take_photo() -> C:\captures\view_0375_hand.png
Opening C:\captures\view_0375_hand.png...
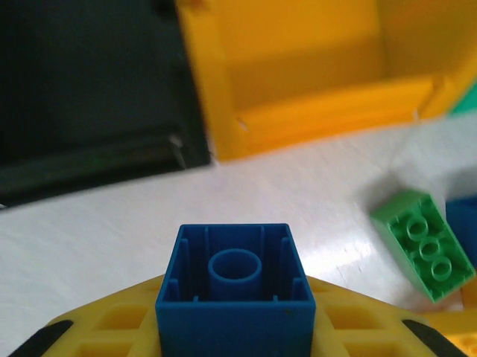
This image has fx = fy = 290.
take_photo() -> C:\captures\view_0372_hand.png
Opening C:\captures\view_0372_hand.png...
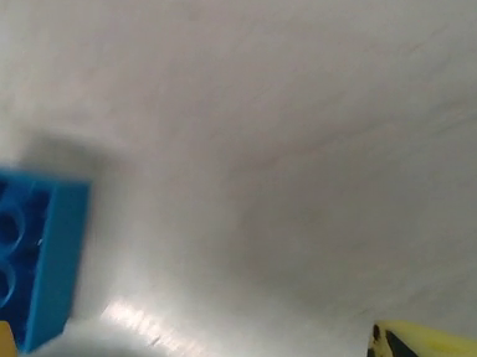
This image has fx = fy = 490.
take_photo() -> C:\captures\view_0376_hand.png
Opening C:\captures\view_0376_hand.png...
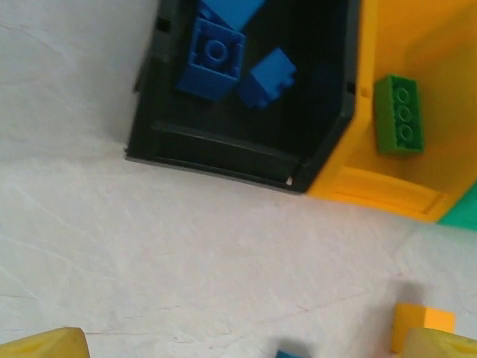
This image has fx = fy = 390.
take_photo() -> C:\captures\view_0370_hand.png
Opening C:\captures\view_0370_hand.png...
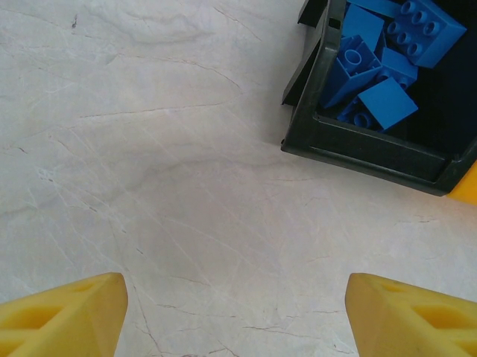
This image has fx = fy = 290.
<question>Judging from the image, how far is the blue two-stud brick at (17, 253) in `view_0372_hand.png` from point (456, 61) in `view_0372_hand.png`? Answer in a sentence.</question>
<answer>The direct distance between the blue two-stud brick at (17, 253) in `view_0372_hand.png` and point (456, 61) in `view_0372_hand.png` works out to 12.8 centimetres.</answer>
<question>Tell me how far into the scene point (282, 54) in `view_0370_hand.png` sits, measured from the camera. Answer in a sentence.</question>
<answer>The camera is separated from point (282, 54) in `view_0370_hand.png` by 25.0 centimetres.</answer>
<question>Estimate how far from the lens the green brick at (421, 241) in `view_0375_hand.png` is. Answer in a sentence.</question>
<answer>The estimated depth of the green brick at (421, 241) in `view_0375_hand.png` from the camera is 17.3 centimetres.</answer>
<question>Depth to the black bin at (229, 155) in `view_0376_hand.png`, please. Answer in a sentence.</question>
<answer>Along the camera's viewing axis, the black bin at (229, 155) in `view_0376_hand.png` is 24.0 centimetres out.</answer>
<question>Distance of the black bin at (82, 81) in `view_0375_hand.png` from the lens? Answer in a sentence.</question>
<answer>From the lens, the black bin at (82, 81) in `view_0375_hand.png` is about 16.0 centimetres away.</answer>
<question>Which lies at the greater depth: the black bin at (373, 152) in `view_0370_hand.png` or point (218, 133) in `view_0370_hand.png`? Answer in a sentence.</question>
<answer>Out of the black bin at (373, 152) in `view_0370_hand.png` and point (218, 133) in `view_0370_hand.png`, the one further from the camera is point (218, 133) in `view_0370_hand.png`.</answer>
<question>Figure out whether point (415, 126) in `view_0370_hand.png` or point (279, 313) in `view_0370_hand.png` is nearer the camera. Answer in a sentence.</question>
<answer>Of point (279, 313) in `view_0370_hand.png` and point (415, 126) in `view_0370_hand.png`, the camera is closer to point (279, 313) in `view_0370_hand.png`.</answer>
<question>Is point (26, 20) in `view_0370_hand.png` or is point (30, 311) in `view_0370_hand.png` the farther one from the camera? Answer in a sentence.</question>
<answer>For point (26, 20) in `view_0370_hand.png` versus point (30, 311) in `view_0370_hand.png`, the deeper object is point (26, 20) in `view_0370_hand.png`.</answer>
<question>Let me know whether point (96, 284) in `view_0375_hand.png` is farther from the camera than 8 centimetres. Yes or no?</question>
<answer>yes</answer>
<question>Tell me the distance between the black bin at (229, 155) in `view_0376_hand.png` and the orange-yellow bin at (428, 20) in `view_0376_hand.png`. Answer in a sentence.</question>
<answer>Measured in 3D, the distance from the black bin at (229, 155) in `view_0376_hand.png` to the orange-yellow bin at (428, 20) in `view_0376_hand.png` is 22.0 centimetres.</answer>
